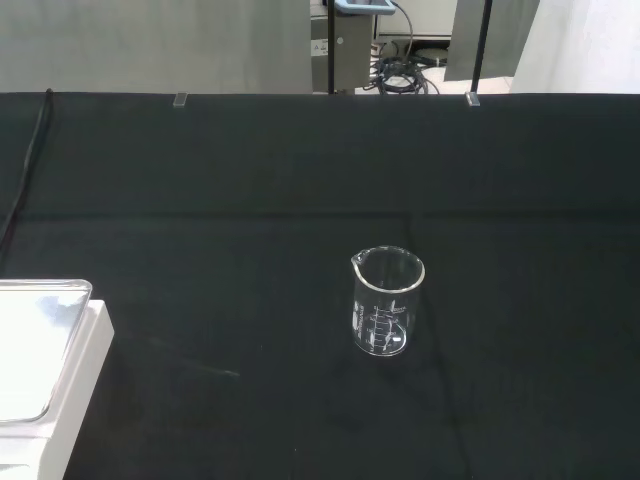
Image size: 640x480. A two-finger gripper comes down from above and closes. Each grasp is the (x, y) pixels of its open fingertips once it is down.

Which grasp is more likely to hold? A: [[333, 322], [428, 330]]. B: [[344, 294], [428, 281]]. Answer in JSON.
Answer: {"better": "B", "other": "misses"}

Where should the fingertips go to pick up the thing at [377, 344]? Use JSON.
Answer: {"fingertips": [[341, 280], [430, 291]]}

